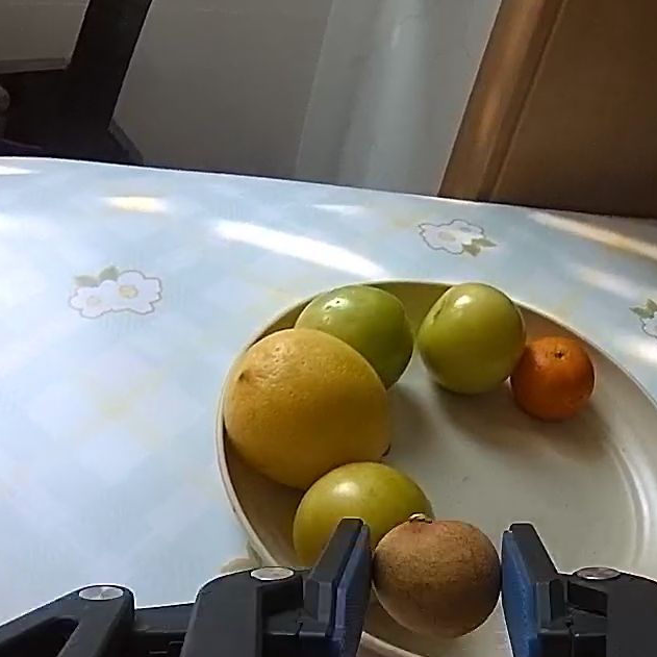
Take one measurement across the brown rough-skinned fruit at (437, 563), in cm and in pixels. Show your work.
Real span ≈ 2.3 cm
Endpoints: (427, 634), (444, 520)
Span in the image = √((444 - 427)² + (634 - 520)²) = 115 px
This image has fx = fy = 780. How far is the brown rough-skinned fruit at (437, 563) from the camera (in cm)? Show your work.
Distance = focal length · real span / span in the image = 780 · 2.3 / 115 = 15.6 cm
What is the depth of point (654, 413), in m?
0.345
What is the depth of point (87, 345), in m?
0.317
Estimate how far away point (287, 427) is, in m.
0.257
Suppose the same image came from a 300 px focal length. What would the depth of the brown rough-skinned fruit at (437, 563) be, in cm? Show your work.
Distance = focal length · real span / span in the image = 300 · 2.3 / 115 = 6.0 cm
